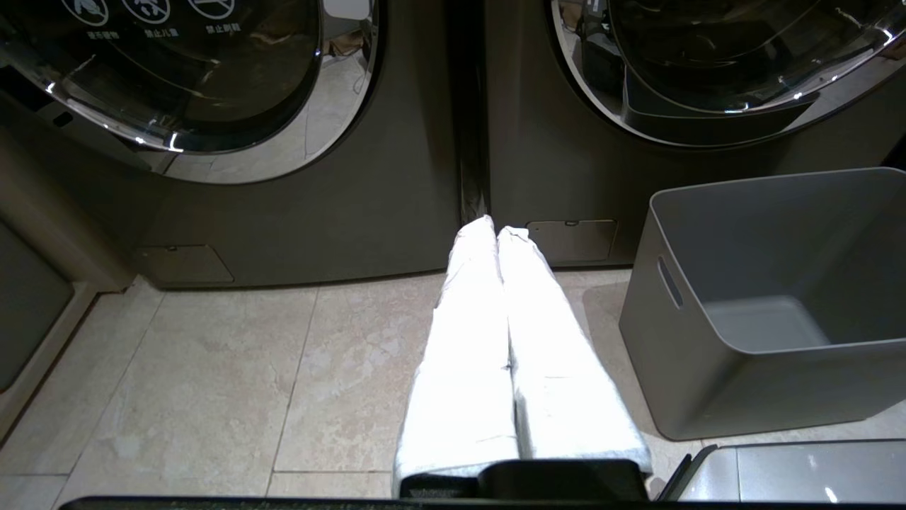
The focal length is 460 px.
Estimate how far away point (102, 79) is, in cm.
61.0
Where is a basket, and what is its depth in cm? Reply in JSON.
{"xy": [679, 353], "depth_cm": 60.8}
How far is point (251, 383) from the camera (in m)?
0.844
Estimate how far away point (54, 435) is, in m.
0.807
